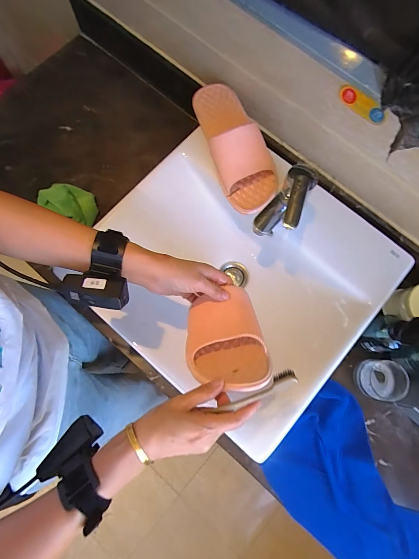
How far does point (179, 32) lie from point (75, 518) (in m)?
0.762

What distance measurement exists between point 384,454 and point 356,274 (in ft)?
1.142

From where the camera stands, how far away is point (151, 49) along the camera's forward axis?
0.702 meters

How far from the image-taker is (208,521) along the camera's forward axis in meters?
1.171

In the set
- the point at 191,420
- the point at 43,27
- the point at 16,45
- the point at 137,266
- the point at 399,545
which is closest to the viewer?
the point at 191,420

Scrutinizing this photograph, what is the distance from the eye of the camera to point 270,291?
62.3cm

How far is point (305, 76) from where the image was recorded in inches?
19.58

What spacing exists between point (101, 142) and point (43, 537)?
2.374 feet

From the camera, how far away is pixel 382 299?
543 millimetres

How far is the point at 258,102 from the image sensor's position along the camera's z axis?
0.606 meters

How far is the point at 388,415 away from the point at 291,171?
19.65 inches

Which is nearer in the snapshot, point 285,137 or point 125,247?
point 125,247

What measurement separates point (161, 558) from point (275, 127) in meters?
1.408

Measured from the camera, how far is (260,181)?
0.579 meters

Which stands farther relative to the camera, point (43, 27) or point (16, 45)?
point (16, 45)

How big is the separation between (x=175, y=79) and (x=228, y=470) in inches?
50.67

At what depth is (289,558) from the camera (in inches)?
45.18

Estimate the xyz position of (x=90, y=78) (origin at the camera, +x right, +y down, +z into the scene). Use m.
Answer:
(-0.296, -0.500, 0.807)

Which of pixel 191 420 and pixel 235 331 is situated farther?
pixel 235 331

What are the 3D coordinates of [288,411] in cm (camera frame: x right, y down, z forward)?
(12.0, 20.0, 49.1)

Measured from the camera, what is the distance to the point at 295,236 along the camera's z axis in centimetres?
58.2

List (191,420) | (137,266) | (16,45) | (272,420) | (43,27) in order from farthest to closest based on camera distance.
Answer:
1. (16,45)
2. (43,27)
3. (272,420)
4. (137,266)
5. (191,420)

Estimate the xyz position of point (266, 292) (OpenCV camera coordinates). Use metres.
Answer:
(0.110, 0.025, 0.625)
